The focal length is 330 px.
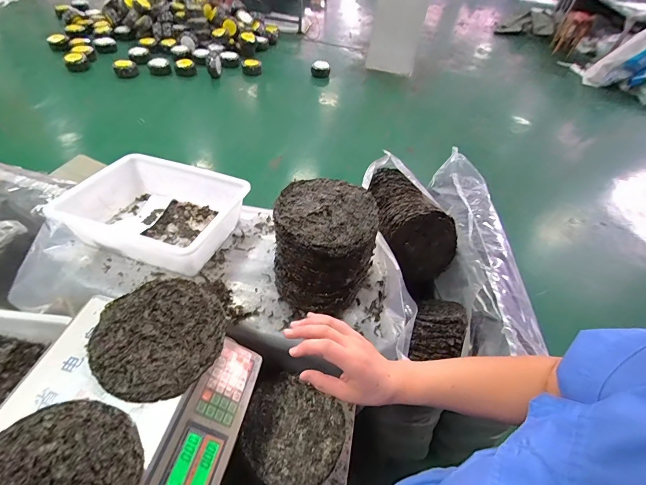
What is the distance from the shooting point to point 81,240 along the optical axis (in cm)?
77.2

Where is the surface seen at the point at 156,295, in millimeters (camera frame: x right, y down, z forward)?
(-290, 92, 566)

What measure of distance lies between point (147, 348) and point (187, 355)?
63 millimetres

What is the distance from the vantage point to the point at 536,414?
29.6cm

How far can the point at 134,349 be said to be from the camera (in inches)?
19.68

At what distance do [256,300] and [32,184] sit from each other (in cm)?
76.7

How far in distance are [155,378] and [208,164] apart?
7.671 feet

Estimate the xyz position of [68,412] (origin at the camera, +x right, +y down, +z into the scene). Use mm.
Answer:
(-342, 228, 437)

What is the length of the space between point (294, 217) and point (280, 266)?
0.421ft

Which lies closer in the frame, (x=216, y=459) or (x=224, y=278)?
(x=216, y=459)

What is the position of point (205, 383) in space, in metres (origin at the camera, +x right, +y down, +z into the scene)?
(-0.188, 0.226, 0.521)

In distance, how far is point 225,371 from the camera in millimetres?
550

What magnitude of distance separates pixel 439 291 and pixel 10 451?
87.2 centimetres

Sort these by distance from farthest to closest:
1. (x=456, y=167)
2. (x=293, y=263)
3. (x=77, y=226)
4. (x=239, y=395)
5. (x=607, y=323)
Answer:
(x=607, y=323), (x=456, y=167), (x=77, y=226), (x=293, y=263), (x=239, y=395)

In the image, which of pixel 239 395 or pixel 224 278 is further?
pixel 224 278

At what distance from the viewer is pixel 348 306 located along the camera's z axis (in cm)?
73.0

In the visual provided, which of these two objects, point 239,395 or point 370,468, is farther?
point 370,468

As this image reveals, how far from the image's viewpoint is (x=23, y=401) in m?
0.453

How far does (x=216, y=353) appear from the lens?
0.514 meters

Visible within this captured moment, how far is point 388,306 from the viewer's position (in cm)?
72.4

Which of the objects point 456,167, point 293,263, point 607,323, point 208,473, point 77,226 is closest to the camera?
point 208,473

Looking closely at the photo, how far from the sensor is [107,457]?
0.410 metres

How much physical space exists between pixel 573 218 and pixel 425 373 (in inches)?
101.55
